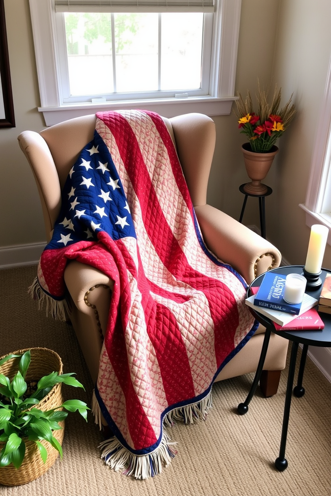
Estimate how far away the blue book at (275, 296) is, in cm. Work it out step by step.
Opposite edges: (256, 294), (301, 304)
Actual size ≈ 14.9 cm
Size in pixels = √((301 − 256)² + (304 − 294)²) = 46 px
Focal length ≈ 450 px
Depth = focal length × actual size / size in pixels = 450 × 14.9 / 46 = 145.8 cm
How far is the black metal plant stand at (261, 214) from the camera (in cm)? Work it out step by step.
Opposite edges: (268, 186), (261, 236)
Actual size ≈ 27.7 cm
Size in pixels = √((268 − 261)² + (236 − 186)²) = 50 px
Depth = focal length × actual size / size in pixels = 450 × 27.7 / 50 = 249.3 cm
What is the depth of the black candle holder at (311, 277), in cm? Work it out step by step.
Opposite edges: (304, 267), (318, 289)
Actual size ≈ 9.1 cm
Size in pixels = √((318 − 304)² + (289 − 267)²) = 26 px
Depth = focal length × actual size / size in pixels = 450 × 9.1 / 26 = 157.5 cm
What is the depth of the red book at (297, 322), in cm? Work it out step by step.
Opposite edges: (249, 297), (324, 325)
Actual size ≈ 24.2 cm
Size in pixels = √((324 − 249)² + (325 − 297)²) = 80 px
Depth = focal length × actual size / size in pixels = 450 × 24.2 / 80 = 136.1 cm
